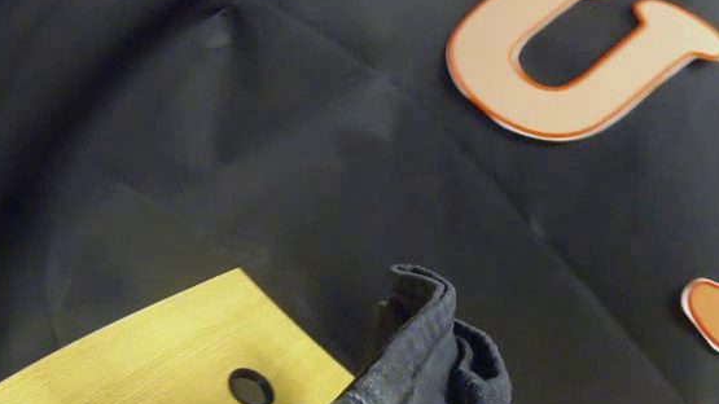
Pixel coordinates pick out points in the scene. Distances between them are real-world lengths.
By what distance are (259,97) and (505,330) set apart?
1.773 ft

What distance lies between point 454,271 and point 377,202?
0.519 feet

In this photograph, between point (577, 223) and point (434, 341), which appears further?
point (577, 223)

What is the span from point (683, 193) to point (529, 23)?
0.314 meters

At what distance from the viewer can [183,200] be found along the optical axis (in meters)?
0.711

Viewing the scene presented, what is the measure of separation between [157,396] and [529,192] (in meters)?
0.492

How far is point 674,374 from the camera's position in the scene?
1.210ft

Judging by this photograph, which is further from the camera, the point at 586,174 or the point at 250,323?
the point at 250,323

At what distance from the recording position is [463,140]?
52.5 cm

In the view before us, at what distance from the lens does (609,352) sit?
0.417 m

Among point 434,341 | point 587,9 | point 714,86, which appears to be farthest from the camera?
point 587,9

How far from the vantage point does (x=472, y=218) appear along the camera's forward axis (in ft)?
1.704

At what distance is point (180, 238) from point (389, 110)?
1.491ft

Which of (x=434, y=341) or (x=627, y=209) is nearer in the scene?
(x=434, y=341)

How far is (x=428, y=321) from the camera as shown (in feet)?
0.356

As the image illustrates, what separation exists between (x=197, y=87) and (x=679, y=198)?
709 mm

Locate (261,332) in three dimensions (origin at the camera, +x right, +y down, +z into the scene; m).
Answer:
(-0.145, 0.193, 0.542)

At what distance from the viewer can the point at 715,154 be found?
0.349m

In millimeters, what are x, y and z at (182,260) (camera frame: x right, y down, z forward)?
(-346, 104, 744)

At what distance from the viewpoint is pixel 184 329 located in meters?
0.452

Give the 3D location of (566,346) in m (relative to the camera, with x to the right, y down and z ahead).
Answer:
(0.261, 0.206, 0.449)

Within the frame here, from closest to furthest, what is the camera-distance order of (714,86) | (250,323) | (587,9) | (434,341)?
(434,341) → (714,86) → (587,9) → (250,323)

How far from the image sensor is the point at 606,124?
0.419m
